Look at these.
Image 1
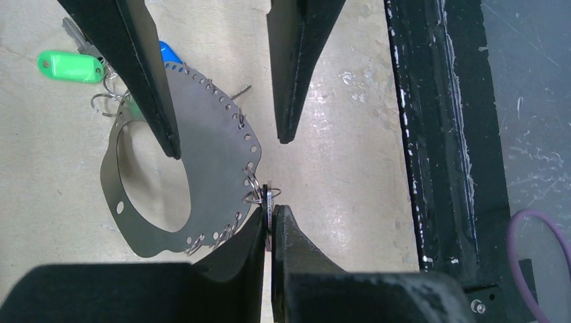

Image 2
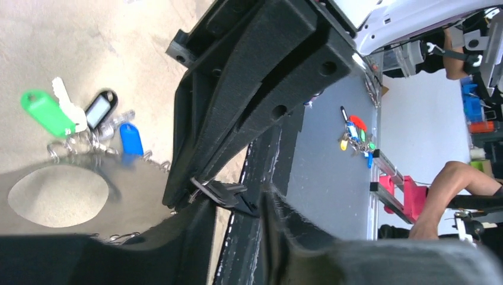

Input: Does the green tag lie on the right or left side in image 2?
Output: Left
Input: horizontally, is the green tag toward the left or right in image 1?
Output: Left
